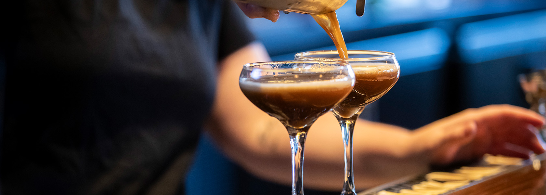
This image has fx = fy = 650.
Query: longest dimension the glass rim at 293,62
Roughly is fine.
Result: 4 inches
